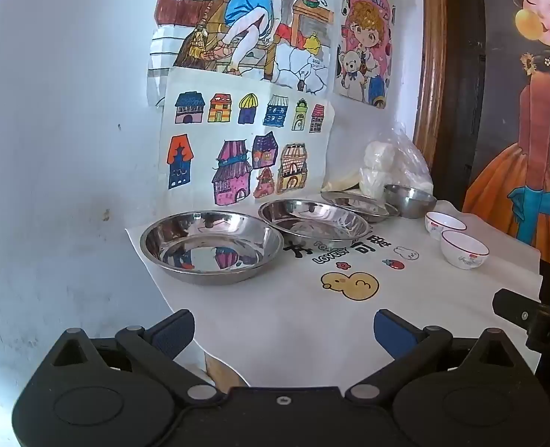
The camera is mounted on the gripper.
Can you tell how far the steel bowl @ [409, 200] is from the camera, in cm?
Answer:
52.3 centimeters
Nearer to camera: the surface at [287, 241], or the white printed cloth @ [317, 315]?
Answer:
the white printed cloth @ [317, 315]
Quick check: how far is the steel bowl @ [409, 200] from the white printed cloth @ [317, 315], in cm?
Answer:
38.7 centimeters
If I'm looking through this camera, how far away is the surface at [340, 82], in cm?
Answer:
56.2 centimeters
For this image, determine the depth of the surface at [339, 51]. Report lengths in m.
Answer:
0.530 meters
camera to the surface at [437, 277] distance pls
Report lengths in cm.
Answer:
32.9 centimeters
